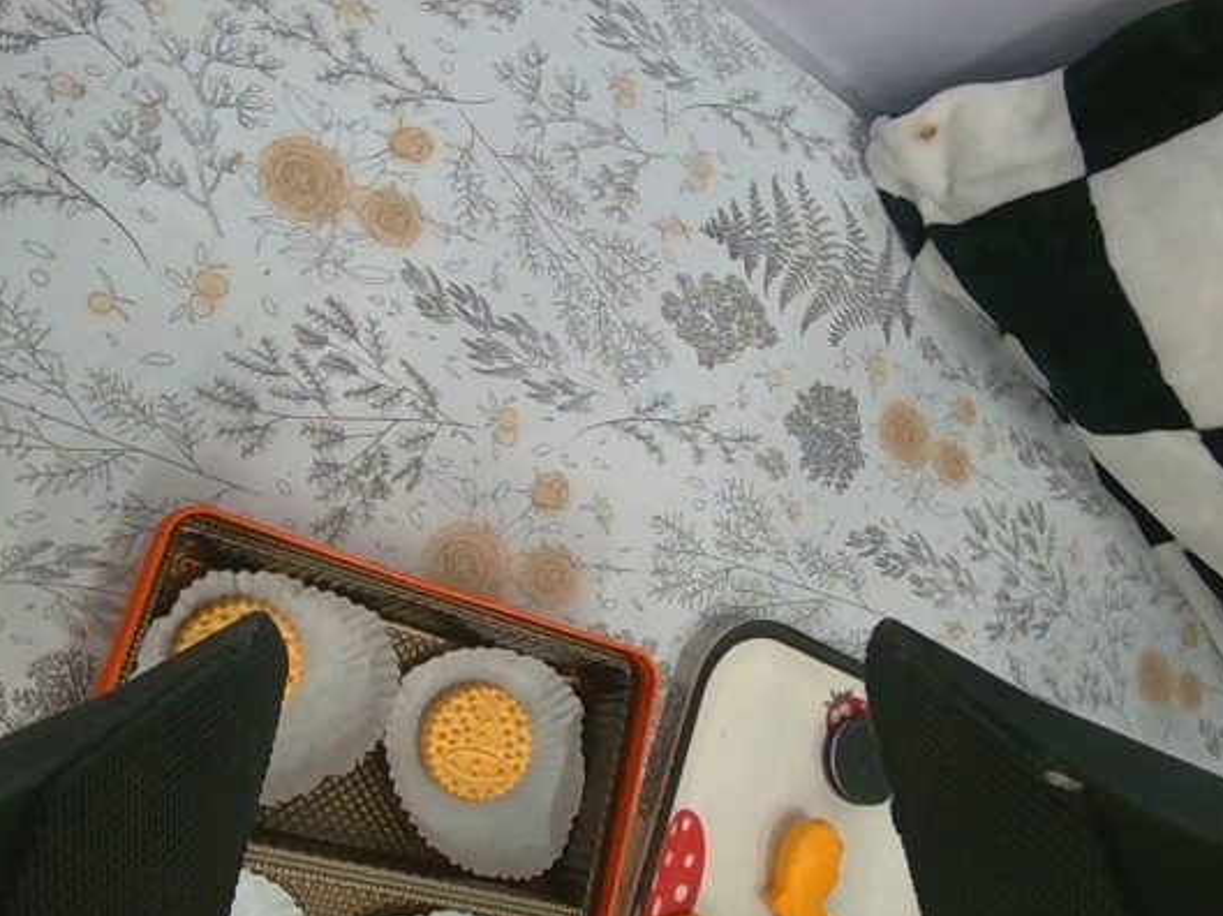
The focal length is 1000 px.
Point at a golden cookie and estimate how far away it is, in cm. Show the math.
Location: (475, 729)
Edges: (475, 683), (475, 801)
Apparent span = 801 - 683 = 118 px
Real span ≈ 4.7 cm
Distance = focal length · real span / apparent span = 1000 · 4.7 / 118 = 39.8 cm
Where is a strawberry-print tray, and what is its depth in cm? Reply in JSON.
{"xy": [780, 683], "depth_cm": 51.0}
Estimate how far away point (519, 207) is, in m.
0.481
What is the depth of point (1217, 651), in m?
0.704
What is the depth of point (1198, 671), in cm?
69.0
